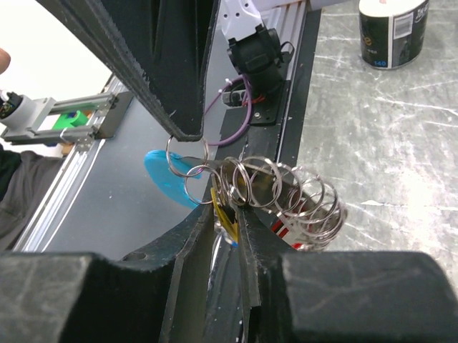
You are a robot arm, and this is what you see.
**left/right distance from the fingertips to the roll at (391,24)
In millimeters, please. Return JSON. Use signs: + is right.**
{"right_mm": 247}

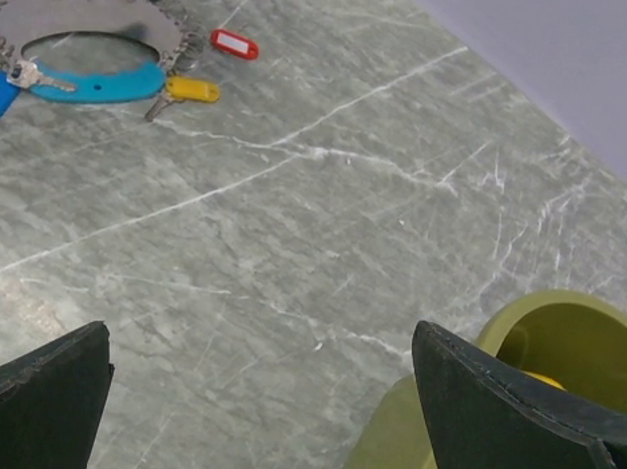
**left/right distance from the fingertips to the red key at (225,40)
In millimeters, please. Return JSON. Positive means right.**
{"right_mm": -50}

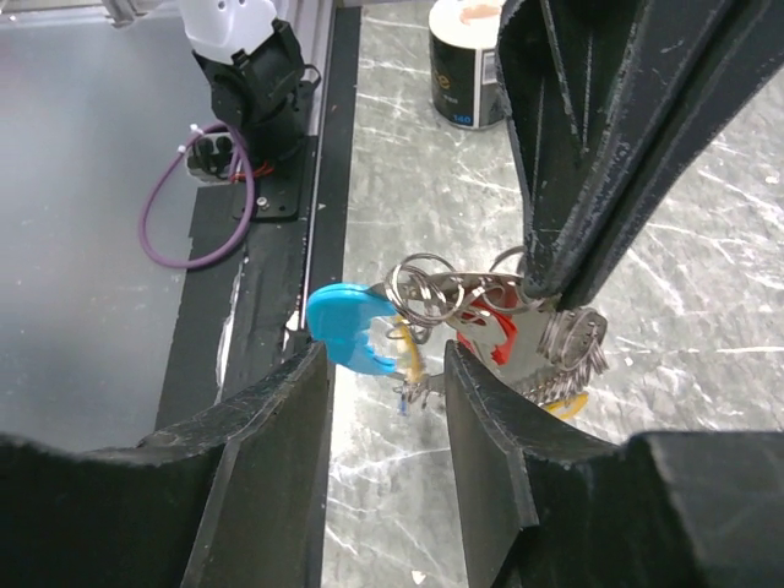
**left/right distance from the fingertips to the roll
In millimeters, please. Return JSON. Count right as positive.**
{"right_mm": 63}

